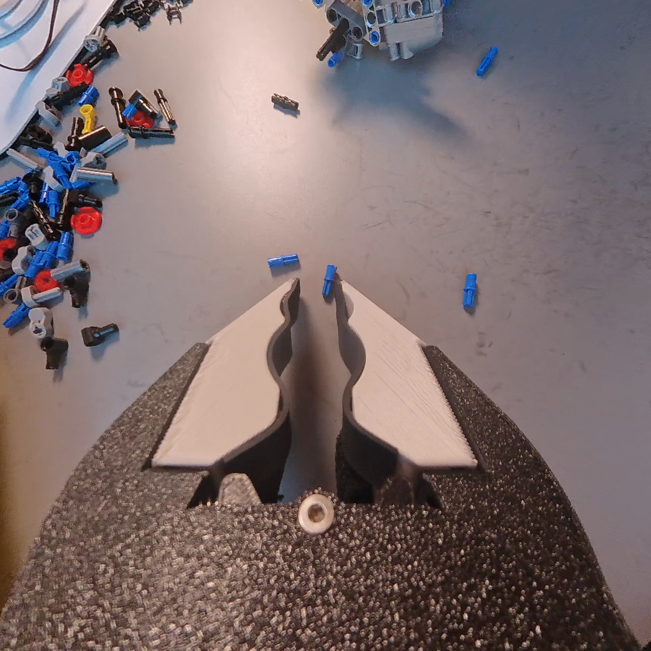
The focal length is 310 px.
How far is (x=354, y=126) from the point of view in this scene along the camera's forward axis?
17.4cm

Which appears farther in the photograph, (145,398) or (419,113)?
(419,113)

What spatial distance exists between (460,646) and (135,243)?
0.641ft

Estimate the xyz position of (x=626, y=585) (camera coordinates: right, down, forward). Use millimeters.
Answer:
(119, 103, 127)

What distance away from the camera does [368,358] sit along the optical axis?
9.1 centimetres

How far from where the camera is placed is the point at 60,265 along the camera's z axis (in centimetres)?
16.6

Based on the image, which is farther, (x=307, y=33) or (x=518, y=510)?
(x=307, y=33)

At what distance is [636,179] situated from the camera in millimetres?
159

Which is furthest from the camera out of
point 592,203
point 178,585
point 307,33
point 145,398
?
point 307,33

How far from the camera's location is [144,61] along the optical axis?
0.191 m

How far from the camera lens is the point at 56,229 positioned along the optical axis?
0.167 metres

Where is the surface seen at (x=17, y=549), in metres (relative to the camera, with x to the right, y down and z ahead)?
(-0.139, 0.101, 0.140)

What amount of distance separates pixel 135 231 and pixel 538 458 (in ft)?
0.651

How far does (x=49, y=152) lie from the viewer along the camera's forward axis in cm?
17.5

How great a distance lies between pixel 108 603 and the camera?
0.043m

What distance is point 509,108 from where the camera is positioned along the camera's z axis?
0.171m

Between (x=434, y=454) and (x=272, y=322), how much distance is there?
0.063 m

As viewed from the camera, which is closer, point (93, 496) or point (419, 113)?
point (93, 496)

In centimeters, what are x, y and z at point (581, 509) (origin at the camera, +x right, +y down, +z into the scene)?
(10.7, 7.7, 13.3)

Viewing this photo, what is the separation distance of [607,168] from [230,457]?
222 millimetres

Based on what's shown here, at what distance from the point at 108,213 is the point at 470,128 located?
0.209 meters

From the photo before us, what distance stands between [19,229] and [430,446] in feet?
0.753

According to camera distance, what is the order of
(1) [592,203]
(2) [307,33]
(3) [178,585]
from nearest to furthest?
(3) [178,585] < (1) [592,203] < (2) [307,33]
